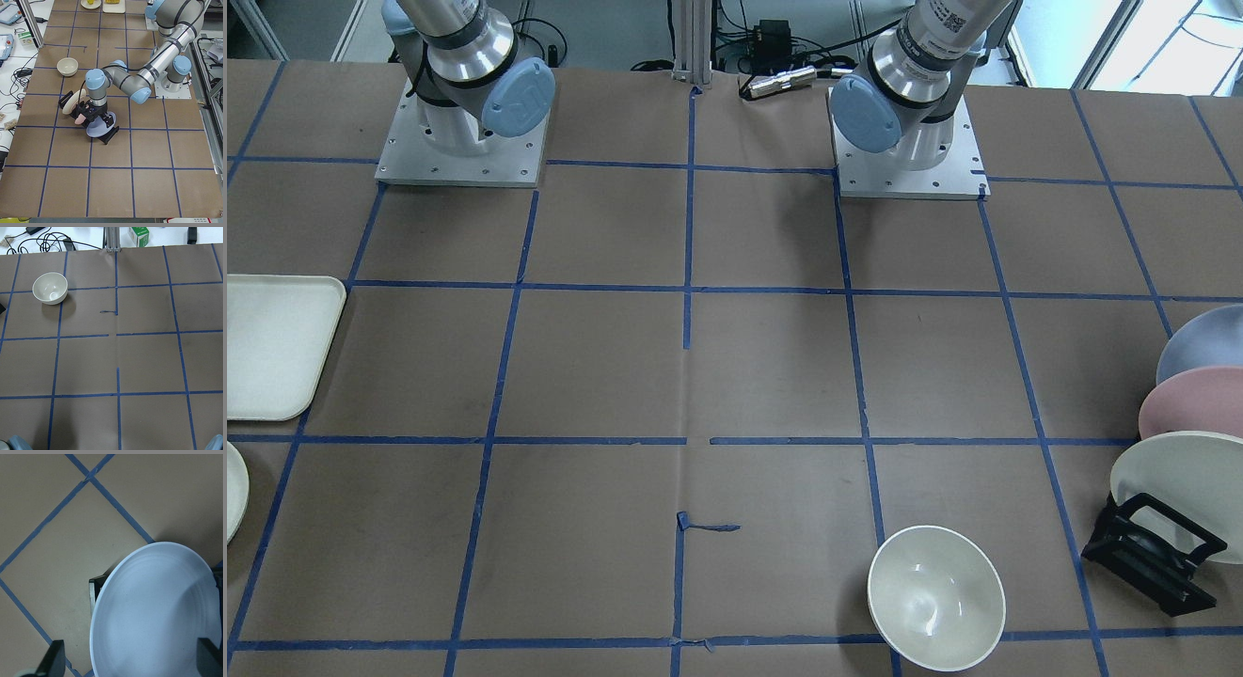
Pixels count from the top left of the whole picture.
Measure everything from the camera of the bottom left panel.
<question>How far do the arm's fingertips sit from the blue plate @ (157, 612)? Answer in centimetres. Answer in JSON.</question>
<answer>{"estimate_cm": 13.0}</answer>
